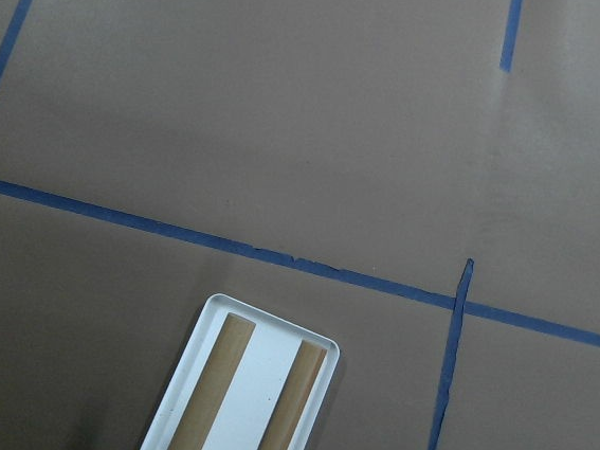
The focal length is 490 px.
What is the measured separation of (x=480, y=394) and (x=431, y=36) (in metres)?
0.29

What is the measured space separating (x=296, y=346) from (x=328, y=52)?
24.0 centimetres

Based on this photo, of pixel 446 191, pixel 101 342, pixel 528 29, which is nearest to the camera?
pixel 101 342

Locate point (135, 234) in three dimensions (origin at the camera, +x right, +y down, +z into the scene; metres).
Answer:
(-0.125, 0.007, 0.379)

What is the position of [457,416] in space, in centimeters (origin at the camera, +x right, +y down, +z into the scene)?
(11.8, 14.4, 36.8)

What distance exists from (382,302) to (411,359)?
0.156ft

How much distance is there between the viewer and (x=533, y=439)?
1.205ft

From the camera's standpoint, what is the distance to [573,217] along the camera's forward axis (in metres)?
0.40

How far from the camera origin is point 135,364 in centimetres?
36.4

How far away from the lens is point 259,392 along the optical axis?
1.195 ft

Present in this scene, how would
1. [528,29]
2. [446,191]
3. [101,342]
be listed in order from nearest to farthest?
1. [101,342]
2. [446,191]
3. [528,29]

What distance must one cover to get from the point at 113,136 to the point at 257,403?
0.23 meters

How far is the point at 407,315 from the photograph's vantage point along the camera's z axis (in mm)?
378

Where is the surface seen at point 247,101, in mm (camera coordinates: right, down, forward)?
(-43, -101, 399)

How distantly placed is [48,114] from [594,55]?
460mm

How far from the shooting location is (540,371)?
1.232 ft

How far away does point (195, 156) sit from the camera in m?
0.39

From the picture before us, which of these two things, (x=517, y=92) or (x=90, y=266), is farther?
(x=517, y=92)

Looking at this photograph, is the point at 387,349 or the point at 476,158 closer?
the point at 387,349

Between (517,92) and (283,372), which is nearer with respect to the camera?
(283,372)

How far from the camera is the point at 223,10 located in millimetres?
411

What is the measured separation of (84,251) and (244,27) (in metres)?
0.22

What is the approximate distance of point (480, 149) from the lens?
1.318 ft
